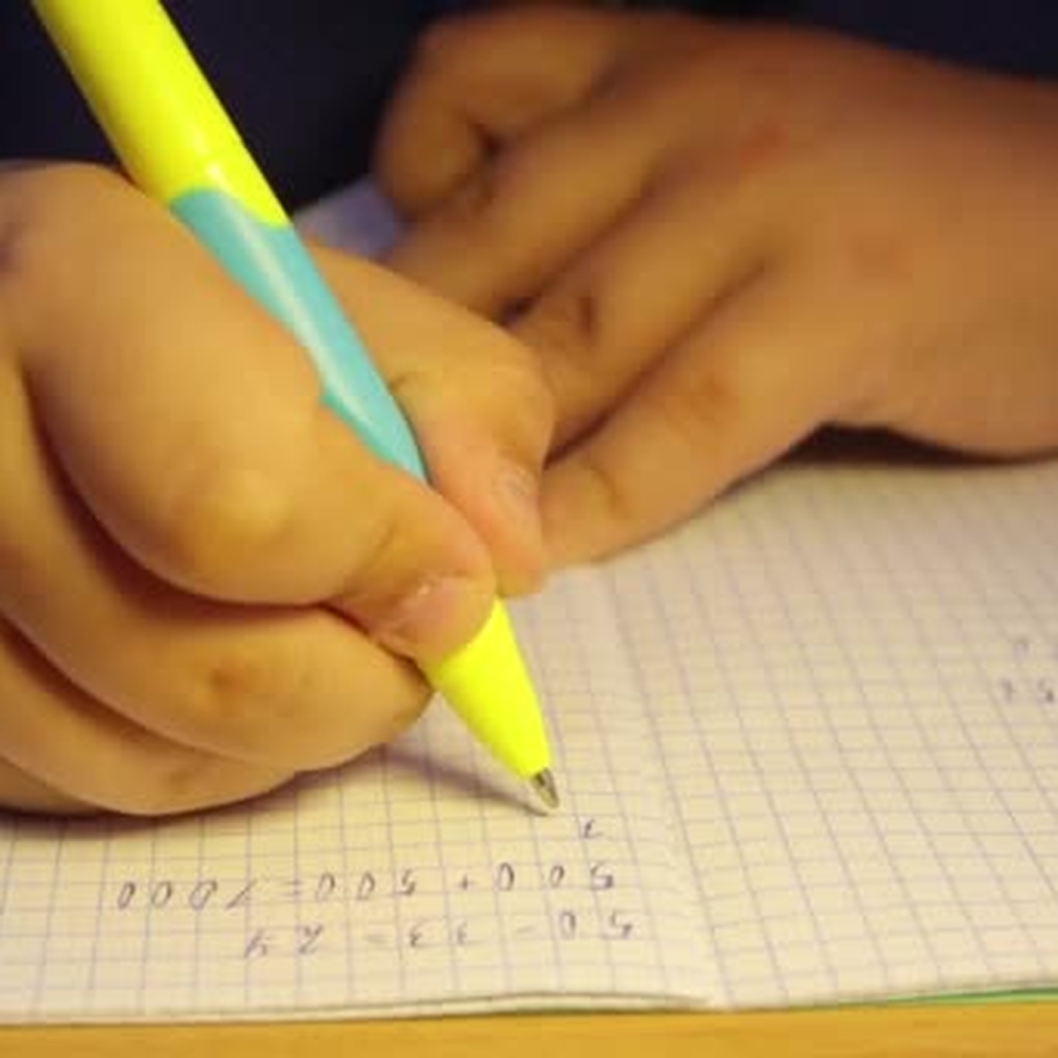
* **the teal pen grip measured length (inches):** 1.7
